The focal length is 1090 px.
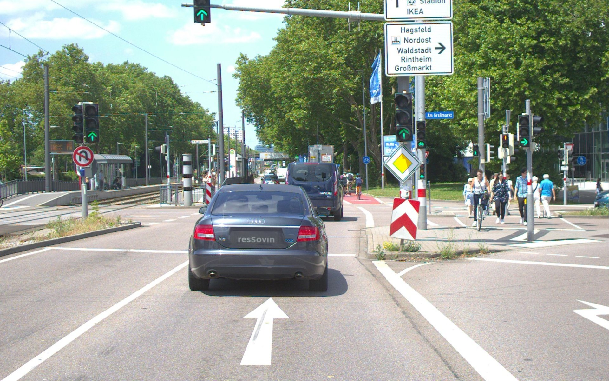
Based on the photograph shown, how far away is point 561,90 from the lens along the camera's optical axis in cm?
6477

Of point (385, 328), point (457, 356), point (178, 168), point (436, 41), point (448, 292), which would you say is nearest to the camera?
point (457, 356)

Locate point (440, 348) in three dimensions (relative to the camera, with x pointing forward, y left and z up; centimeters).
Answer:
(971, -123, -143)

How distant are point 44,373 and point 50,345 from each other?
4.26 ft

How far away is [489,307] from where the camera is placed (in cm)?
1284

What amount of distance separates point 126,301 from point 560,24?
54366 millimetres

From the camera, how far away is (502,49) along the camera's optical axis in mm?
64501

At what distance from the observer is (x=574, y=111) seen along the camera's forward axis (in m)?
64.9

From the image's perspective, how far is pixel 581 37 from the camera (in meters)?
63.0

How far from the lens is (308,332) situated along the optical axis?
10668mm

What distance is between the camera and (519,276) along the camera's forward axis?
17.4 m

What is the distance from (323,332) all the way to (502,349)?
1874mm

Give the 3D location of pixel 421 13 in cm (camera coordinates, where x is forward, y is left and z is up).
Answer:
(2479, -272, 391)

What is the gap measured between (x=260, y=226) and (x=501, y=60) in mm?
53538

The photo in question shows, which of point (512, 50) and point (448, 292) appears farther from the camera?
point (512, 50)

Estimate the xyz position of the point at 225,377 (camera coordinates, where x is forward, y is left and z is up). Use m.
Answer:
(8.28, 0.59, -1.44)

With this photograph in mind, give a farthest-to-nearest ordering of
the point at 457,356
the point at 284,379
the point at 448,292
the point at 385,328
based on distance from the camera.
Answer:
1. the point at 448,292
2. the point at 385,328
3. the point at 457,356
4. the point at 284,379

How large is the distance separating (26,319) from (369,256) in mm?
10629

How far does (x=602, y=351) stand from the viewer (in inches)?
380

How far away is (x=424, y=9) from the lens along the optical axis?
81.4 feet

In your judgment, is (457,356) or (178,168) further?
(178,168)

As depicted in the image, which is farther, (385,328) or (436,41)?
(436,41)

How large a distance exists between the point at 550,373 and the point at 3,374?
13.7 feet
